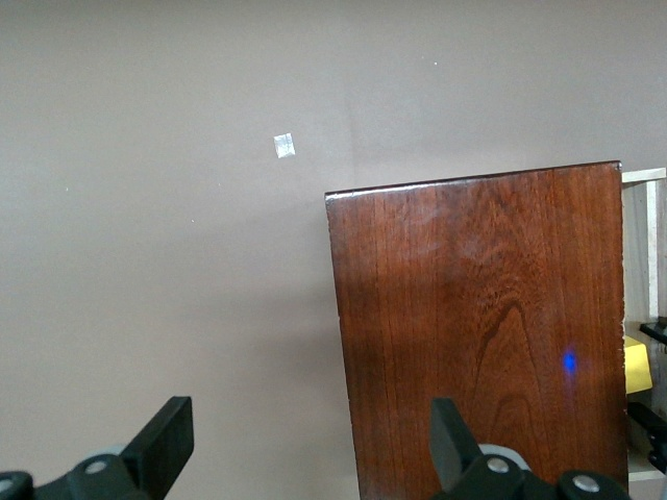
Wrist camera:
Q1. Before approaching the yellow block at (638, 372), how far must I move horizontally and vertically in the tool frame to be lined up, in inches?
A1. 12.5 inches right / 3.1 inches down.

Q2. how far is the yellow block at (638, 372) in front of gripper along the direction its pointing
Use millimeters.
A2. 238 millimeters.

